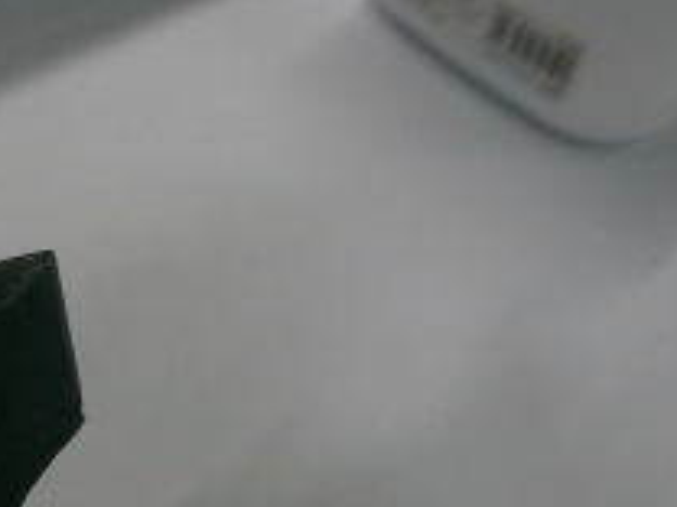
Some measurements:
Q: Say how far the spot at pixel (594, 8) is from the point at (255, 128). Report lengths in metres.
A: 0.087
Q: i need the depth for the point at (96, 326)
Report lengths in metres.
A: 0.150
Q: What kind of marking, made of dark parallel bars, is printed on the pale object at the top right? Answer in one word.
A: Barcode
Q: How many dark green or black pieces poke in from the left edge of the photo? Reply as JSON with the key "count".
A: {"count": 1}
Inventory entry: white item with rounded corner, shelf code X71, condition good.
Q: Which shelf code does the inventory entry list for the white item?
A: The white item is listed under shelf code X71.
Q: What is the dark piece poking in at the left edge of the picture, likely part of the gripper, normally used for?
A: It is normally used for gripping and holding objects.
